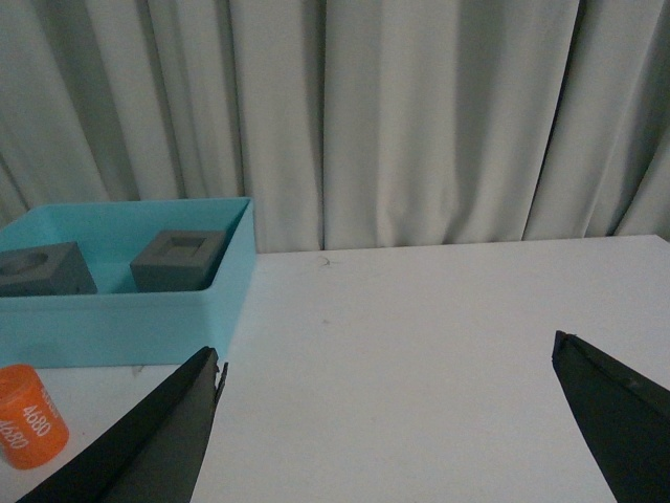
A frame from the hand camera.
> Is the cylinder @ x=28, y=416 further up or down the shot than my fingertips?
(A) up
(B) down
(B) down
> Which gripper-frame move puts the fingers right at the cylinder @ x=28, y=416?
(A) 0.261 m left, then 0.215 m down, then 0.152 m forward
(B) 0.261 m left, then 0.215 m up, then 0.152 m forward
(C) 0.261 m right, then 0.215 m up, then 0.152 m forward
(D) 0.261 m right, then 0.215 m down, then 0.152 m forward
(A) 0.261 m left, then 0.215 m down, then 0.152 m forward
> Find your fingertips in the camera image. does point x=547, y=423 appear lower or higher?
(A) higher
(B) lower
(B) lower
